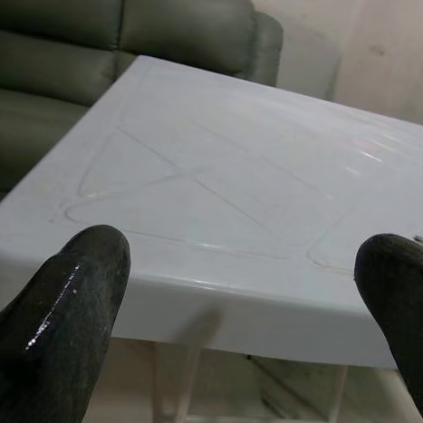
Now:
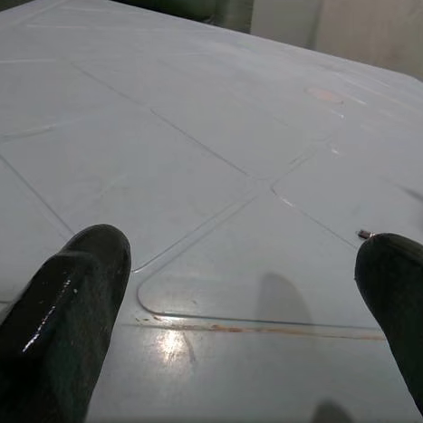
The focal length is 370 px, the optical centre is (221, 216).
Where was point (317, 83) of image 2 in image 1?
[356, 135]
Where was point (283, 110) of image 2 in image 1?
[340, 156]
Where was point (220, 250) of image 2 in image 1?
[340, 239]
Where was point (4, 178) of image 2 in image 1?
[211, 195]
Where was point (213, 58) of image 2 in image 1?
[274, 114]
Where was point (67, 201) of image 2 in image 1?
[249, 208]
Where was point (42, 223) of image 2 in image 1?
[245, 219]
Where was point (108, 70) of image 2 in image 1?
[214, 125]
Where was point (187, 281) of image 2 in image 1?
[331, 252]
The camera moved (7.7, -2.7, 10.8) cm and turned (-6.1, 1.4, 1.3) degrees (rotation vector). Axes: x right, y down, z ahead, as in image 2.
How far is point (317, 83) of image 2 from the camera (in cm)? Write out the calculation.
In image 1: (356, 135)
Lens distortion: small
Without the rotation = (356, 135) rotated by (6.1, -1.4, -1.3) degrees = (347, 90)
Parallax in x = 347 - 317 = 30 px
Pixels from centre = 347 - 221 = 126 px
Depth = (focal length * move right - pixels from centre * move ahead) / parallax = (370 * 7.7 - 126 * 10.8) / 30 = (2849 - 1360.8) / 30 = 1488.2 / 30 = 49.6 cm
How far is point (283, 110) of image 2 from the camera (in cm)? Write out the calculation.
In image 1: (340, 156)
Lens distortion: small
Without the rotation = (340, 156) rotated by (6.1, -1.4, -1.3) degrees = (331, 113)
Parallax in x = 331 - 283 = 48 px
Pixels from centre = 331 - 221 = 110 px
Depth = (focal length * move right - pixels from centre * move ahead) / parallax = (370 * 7.7 - 110 * 10.8) / 48 = (2849 - 1188) / 48 = 1661 / 48 = 34.6 cm
